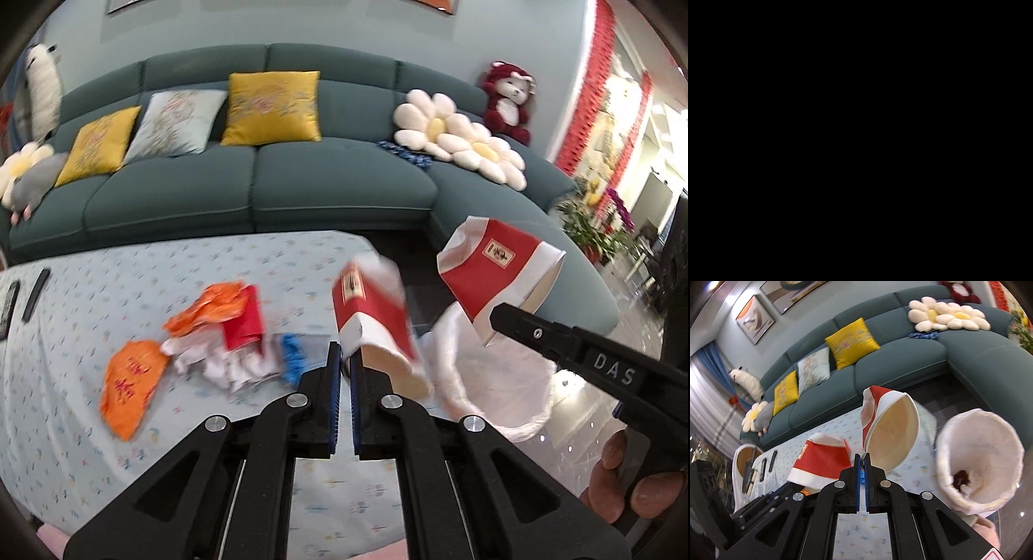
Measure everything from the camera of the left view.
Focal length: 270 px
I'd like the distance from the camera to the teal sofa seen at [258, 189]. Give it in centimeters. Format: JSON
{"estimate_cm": 81}
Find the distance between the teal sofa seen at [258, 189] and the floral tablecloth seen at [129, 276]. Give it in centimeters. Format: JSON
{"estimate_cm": 53}
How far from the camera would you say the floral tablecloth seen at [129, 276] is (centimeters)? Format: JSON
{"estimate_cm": 38}
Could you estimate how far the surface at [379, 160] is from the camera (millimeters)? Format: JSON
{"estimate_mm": 997}
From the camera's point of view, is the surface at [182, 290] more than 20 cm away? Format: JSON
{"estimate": true}
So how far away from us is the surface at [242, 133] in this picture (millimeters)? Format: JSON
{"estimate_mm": 962}
